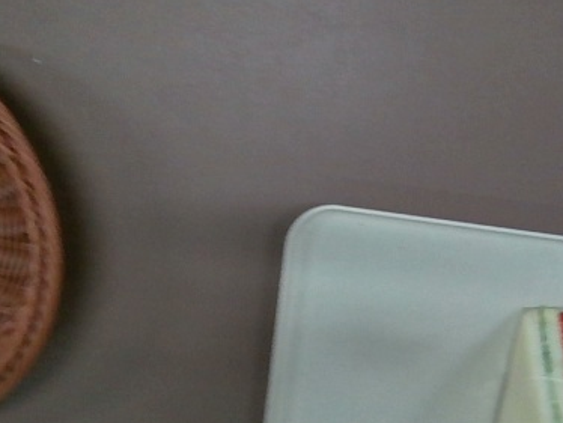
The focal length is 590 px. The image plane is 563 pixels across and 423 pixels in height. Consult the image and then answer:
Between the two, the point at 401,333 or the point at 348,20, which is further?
the point at 401,333

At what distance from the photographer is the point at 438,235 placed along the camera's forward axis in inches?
16.84

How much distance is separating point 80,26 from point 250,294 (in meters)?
0.223

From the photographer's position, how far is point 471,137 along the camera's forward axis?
0.416 m

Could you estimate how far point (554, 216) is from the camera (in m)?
0.418

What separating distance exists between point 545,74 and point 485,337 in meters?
0.200

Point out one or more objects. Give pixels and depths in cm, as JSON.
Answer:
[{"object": "tray", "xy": [381, 372], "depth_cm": 44.7}]

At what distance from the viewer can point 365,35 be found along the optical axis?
16.25 inches

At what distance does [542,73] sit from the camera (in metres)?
0.405

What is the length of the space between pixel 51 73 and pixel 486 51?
305 millimetres

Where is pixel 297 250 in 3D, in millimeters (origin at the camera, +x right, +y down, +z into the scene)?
(12, 30, 435)

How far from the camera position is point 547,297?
427 millimetres

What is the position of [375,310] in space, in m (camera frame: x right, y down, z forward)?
(0.072, 0.076, 0.440)

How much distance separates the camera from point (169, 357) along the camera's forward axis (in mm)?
459

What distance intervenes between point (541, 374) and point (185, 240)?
27.6 centimetres

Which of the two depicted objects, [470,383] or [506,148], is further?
[470,383]

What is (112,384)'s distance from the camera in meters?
0.466
